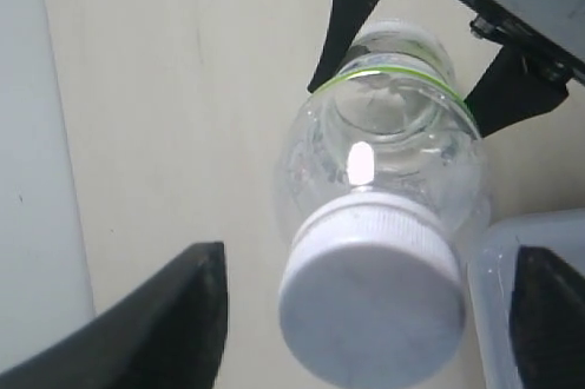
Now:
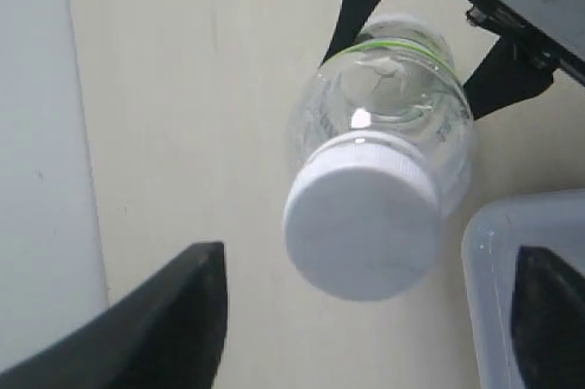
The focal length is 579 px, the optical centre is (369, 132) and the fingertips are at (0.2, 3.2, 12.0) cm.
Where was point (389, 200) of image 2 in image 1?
[400, 280]
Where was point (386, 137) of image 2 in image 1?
[393, 200]
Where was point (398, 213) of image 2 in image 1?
[410, 294]
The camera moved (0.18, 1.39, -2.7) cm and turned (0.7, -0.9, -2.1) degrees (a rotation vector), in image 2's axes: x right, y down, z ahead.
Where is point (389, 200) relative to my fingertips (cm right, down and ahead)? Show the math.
Match in image 1: (400, 280)
Lens distortion: small
With the camera's turn undone = (400, 280) rotated by (-0.7, 0.9, 2.1) degrees = (404, 289)
Disparity in y = 289 - 200 = 89 px
Pixels from centre = 289 - 132 = 157 px
Depth = (focal length * move down - pixels from centre * move ahead) / disparity = (579 * 1.39 - 157 * (-2.7)) / 89 = (804.81 - (-423.9)) / 89 = 1228.71 / 89 = 13.8 cm
Right of the camera = (x - centre x) * depth / focal length = (389 - 369) * 13.8 / 579 = 0.5 cm
Down from the camera = (y - centre y) * depth / focal length = (200 - 132) * 13.8 / 579 = 1.6 cm
Offset = (right, down, depth) - fingertips = (0.5, 1.6, 13.8) - (0.2, 3.2, 12.0) = (0.3, -1.6, 1.8) cm
Between the fingers? no
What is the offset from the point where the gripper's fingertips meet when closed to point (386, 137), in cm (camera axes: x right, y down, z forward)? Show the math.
Match in image 1: (393, 200)
Lens distortion: small
With the camera's turn undone = (393, 200) rotated by (-0.7, 0.9, 2.1) degrees = (400, 208)
Disparity in y = 208 - 137 = 71 px
Pixels from centre = 208 - 132 = 76 px
Depth = (focal length * move down - pixels from centre * move ahead) / disparity = (579 * 1.39 - 76 * (-2.7)) / 71 = (804.81 - (-205.2)) / 71 = 1010.01 / 71 = 14.2 cm
Right of the camera = (x - centre x) * depth / focal length = (386 - 369) * 14.2 / 579 = 0.4 cm
Down from the camera = (y - centre y) * depth / focal length = (137 - 132) * 14.2 / 579 = 0.1 cm
Offset = (right, down, depth) - fingertips = (0.4, 0.1, 14.2) - (0.2, 3.2, 12.0) = (0.2, -3.1, 2.2) cm
Between the fingers? no
